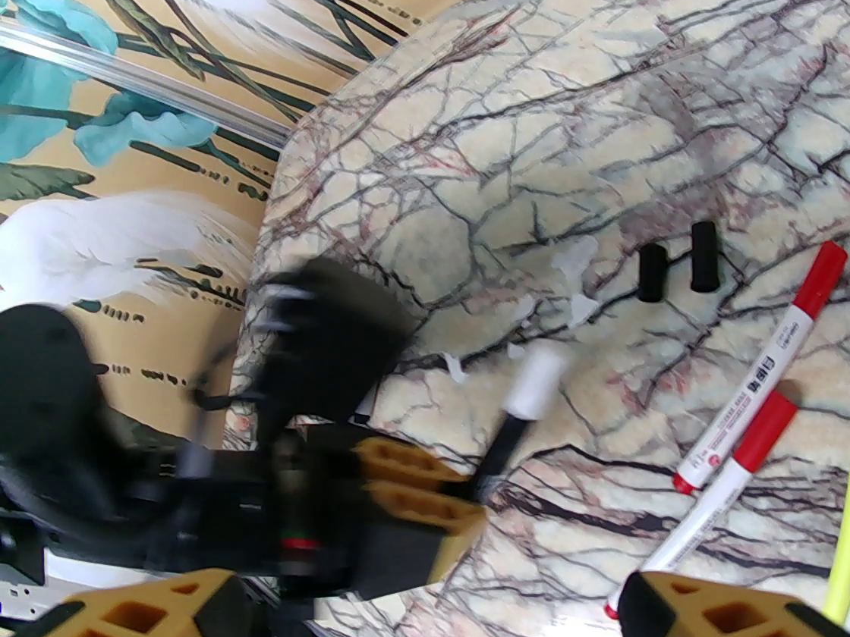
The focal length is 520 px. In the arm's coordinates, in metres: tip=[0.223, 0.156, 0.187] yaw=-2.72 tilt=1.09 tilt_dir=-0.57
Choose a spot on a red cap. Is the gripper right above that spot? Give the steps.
Red cap: pixel (824, 274)
Where the gripper would land: (712, 504)
Gap right in the image ≈ 0.075 m
Gap up in the image ≈ 0.096 m
Image right, in the arm's axes = (cos(yaw), sin(yaw)) = (cos(-2.72), sin(-2.72)) = (-0.912, -0.409)
Image up, in the arm's axes = (-sin(yaw), cos(yaw)) = (0.409, -0.912)
Move = gap right × image right + gap up × image up = 0.075 × (-0.912, -0.409) + 0.096 × (0.409, -0.912) = (-0.029, -0.118) m
Goal = tip + move = (0.223, 0.156) + (-0.029, -0.118) = (0.194, 0.038) m
Distance to move = √((-0.029)² + (-0.118)²) = 0.122 m
Lined up (within 0.02 m)? 0.122 ≥ 0.02, so no
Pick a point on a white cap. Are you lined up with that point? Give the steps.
White cap: pixel (531, 406)
Where the gripper would land: (712, 504)
Gap right in the image ≈ -0.054 m
Gap up in the image ≈ 0.051 m
Image right, in the arm's axes = (cos(yaw), sin(yaw)) = (cos(-2.72), sin(-2.72)) = (-0.912, -0.409)
Image up, in the arm's axes = (-sin(yaw), cos(yaw)) = (0.409, -0.912)
Move = gap right × image right + gap up × image up = -0.054 × (-0.912, -0.409) + 0.051 × (0.409, -0.912) = (0.070, -0.024) m
Goal = tip + move = (0.223, 0.156) + (0.070, -0.024) = (0.293, 0.132) m
Distance to move = √(0.070² + (-0.024)²) = 0.074 m
Lined up (within 0.02 m)? 0.074 ≥ 0.02, so no
